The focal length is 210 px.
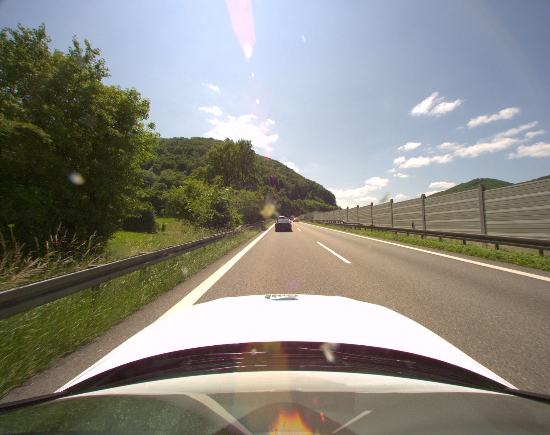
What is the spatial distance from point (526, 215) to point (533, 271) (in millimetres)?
4262

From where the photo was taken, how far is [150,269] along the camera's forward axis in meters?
4.81

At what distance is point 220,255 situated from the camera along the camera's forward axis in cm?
817

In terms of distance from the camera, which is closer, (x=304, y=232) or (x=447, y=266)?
(x=447, y=266)

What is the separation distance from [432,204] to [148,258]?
50.2ft

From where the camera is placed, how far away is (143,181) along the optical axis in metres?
11.1

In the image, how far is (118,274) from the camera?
150 inches

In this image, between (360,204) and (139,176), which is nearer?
(139,176)

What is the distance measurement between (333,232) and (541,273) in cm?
1604

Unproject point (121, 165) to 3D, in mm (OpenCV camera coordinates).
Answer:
(-7924, -2503, 10378)

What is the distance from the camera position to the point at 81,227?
1103cm

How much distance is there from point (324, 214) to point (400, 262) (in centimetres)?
5481

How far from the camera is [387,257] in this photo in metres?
7.66

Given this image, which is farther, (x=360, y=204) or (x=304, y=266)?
(x=360, y=204)

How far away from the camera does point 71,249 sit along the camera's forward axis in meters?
9.60

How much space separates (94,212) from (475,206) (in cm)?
1908

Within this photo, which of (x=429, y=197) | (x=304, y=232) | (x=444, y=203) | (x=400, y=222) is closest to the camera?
(x=444, y=203)

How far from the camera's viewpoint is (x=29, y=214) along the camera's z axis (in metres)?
7.55

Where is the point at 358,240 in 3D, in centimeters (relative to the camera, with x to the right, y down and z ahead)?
(516, 153, 1334)

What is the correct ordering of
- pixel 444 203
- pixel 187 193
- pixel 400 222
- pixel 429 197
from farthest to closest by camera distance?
1. pixel 187 193
2. pixel 400 222
3. pixel 429 197
4. pixel 444 203

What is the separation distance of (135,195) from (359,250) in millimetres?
13455

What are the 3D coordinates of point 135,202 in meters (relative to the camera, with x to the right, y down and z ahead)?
(-9.83, -0.95, 14.12)

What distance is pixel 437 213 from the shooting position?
1270 cm
